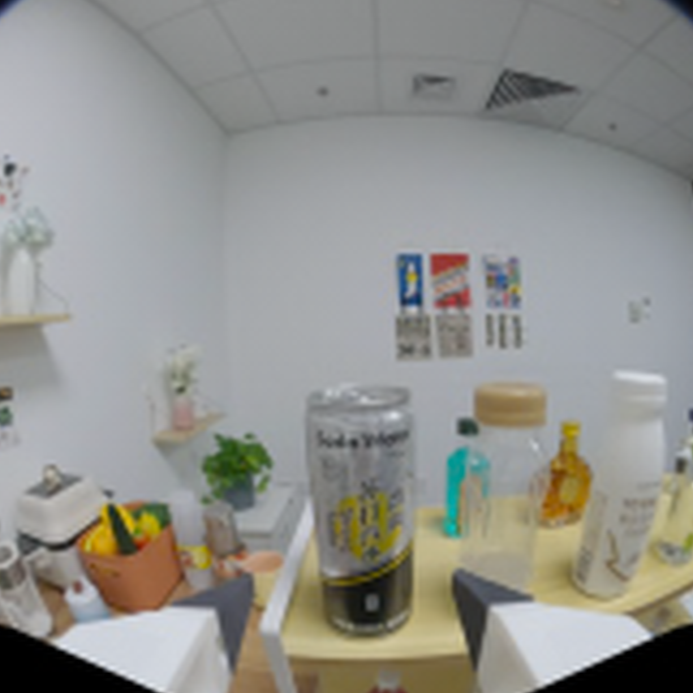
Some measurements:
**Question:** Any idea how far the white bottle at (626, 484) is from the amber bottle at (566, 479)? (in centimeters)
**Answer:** Straight line: 11.8 cm.

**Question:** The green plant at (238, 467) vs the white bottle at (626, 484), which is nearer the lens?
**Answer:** The white bottle is nearer the lens.

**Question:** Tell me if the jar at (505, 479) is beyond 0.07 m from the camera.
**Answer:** yes

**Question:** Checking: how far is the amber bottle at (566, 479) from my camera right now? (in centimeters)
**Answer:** 26.9 cm, roughly.

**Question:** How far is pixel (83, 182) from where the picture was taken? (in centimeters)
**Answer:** Close to 85.0 cm.

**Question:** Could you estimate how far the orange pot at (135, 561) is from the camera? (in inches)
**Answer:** Somewhere near 19.7 in.

